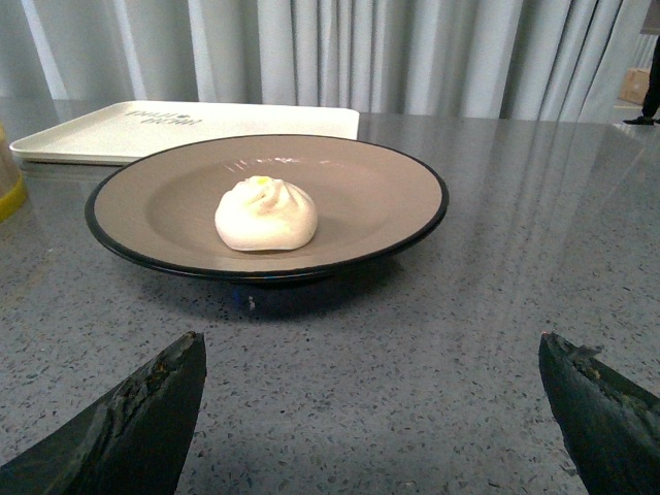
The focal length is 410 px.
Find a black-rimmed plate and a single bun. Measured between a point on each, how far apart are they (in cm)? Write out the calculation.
Black-rimmed plate: at (361, 186), depth ≈ 31.5 cm
Single bun: at (265, 213), depth ≈ 22.3 cm
Offset in the image plane ≈ 6.6 cm
Depth offset = 31.5 − 22.3 = 9.2 cm
Distance = √(offset in the image plane² + depth offset²) = √(6.6² + 9.2²) = 11.3 cm
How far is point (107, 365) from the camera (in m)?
0.196
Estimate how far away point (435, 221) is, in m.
0.221
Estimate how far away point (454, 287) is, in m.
0.257
